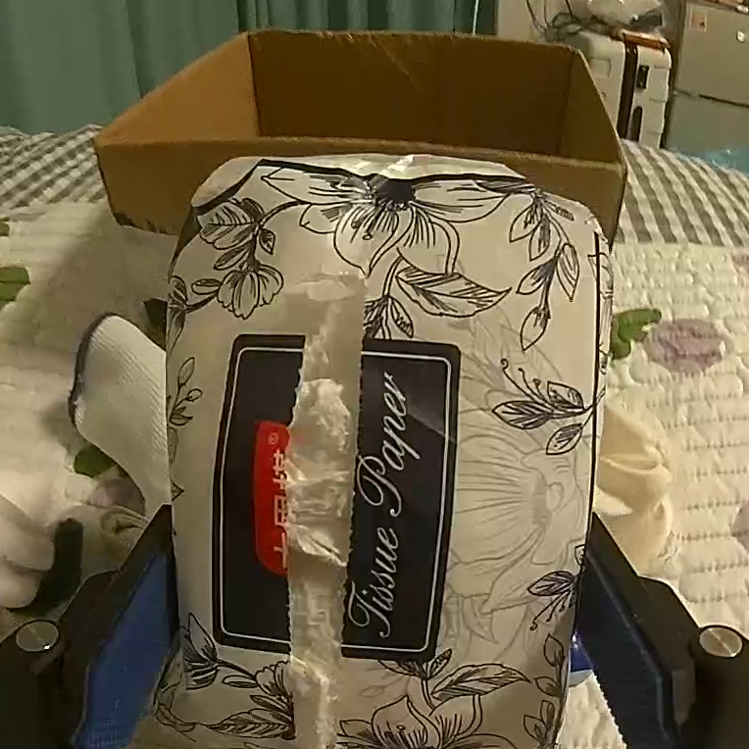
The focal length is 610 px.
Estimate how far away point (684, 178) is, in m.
0.42
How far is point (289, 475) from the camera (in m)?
0.09
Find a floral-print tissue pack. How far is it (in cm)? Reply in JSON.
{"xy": [388, 338], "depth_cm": 9.3}
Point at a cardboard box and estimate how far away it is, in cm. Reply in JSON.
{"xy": [514, 104], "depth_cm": 35.9}
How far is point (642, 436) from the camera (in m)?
0.19
